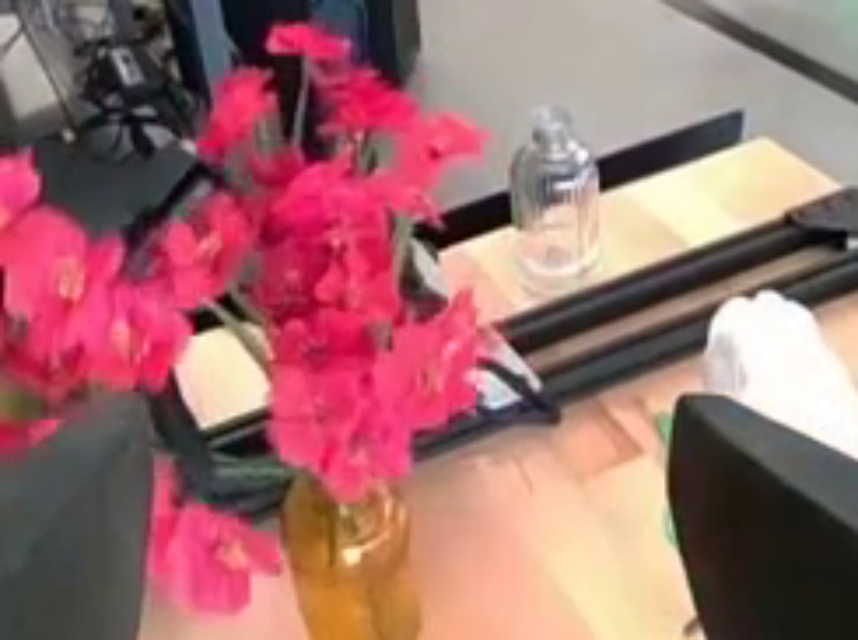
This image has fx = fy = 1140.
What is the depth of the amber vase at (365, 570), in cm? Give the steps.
Physical size ≈ 5.9 cm
Endpoints: (293, 579), (407, 565)
Size in the image = √((407 − 293)² + (579 − 565)²) = 115 px
Distance = focal length × physical size / size in the image = 1140 × 5.9 / 115 = 58.5 cm
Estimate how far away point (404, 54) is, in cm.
295.9
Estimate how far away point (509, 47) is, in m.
3.04
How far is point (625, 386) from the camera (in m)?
0.73
